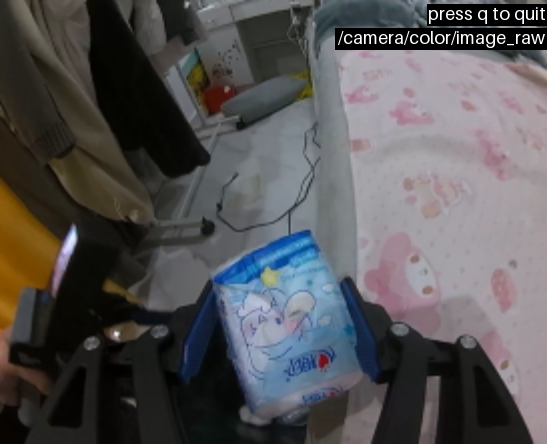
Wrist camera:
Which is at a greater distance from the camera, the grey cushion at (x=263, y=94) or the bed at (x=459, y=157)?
grey cushion
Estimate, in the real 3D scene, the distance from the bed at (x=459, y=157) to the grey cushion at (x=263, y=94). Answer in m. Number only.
1.222
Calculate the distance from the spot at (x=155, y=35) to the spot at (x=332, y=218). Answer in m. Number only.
0.921
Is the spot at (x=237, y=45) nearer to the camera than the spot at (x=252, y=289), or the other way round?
spot at (x=252, y=289)
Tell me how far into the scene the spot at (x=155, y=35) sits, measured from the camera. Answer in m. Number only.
0.625
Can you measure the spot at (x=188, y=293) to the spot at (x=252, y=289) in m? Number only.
0.658
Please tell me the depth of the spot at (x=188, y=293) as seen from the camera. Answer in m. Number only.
0.681
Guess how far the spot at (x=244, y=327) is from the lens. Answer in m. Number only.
0.090
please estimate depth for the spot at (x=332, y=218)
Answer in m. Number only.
0.232
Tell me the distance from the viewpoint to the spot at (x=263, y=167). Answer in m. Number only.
0.949
